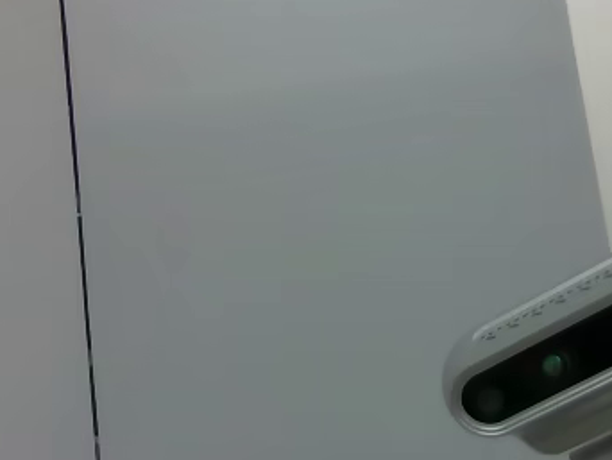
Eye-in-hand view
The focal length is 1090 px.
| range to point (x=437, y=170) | 863 mm |
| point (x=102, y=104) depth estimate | 954 mm |
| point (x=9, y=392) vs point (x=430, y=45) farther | Point (x=430, y=45) |
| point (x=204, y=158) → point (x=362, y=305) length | 187 mm |
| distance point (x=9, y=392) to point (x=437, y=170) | 367 mm |
